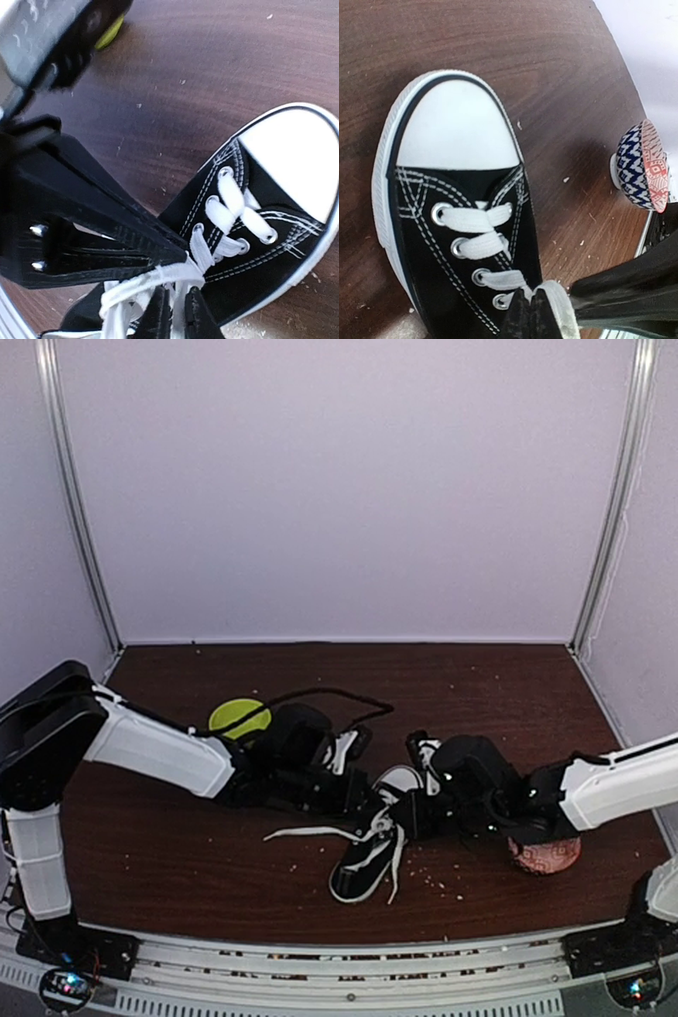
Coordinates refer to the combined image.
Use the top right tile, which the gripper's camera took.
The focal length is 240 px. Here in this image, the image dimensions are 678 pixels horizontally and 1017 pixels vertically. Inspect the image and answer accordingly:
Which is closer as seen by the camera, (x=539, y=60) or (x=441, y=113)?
(x=441, y=113)

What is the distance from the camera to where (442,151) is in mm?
97

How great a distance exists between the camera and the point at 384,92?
118 millimetres

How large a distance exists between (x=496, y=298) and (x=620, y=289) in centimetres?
5.6

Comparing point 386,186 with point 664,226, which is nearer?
point 386,186

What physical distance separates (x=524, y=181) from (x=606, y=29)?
17.06 inches

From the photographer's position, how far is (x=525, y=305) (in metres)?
0.08

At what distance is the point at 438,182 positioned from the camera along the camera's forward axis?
91 millimetres

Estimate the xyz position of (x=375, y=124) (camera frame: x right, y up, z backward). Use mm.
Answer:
(-72, 24, -114)

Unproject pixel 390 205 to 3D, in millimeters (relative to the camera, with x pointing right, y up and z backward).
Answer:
(-48, -14, -89)

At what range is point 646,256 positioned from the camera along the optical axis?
0.281 feet

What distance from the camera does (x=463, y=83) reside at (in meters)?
0.11

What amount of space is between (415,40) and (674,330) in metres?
0.23

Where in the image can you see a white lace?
[567, 311]

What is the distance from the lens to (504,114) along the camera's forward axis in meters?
0.13

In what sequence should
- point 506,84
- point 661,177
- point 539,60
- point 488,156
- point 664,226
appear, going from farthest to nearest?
point 664,226, point 661,177, point 539,60, point 506,84, point 488,156

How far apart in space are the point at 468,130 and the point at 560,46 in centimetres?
21.0

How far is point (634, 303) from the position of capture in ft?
0.24
